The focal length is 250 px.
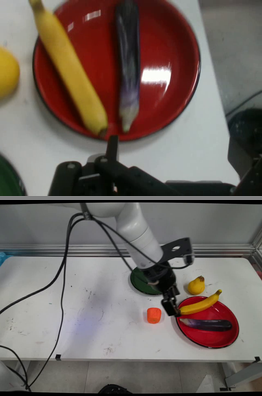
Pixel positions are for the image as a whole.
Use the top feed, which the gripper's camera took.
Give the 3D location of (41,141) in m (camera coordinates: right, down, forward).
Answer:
(-0.129, 0.064, 0.361)

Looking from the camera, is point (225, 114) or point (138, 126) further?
point (225, 114)

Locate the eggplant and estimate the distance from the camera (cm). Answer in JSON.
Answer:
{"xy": [129, 61], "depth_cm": 36.4}

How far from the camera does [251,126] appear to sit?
78.2 cm

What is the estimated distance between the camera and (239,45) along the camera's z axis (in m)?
1.065

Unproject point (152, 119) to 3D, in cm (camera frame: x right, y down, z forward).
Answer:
(3.1, 3.2, 36.2)

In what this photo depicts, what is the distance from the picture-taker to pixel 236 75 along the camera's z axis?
1.028 metres

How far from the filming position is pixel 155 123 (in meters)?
0.346

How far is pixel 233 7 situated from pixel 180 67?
2.914 feet

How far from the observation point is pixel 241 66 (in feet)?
3.412

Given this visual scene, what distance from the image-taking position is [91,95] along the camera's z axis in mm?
329

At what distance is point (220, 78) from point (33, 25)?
0.809 m

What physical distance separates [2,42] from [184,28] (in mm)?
289

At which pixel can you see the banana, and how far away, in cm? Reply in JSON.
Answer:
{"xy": [70, 69], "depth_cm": 34.0}

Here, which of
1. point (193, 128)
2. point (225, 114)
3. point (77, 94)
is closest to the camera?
point (77, 94)

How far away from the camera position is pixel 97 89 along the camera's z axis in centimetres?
38.0

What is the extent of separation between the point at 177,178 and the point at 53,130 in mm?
193

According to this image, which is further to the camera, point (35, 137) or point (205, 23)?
point (205, 23)

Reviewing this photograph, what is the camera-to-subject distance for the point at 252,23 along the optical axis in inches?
43.18
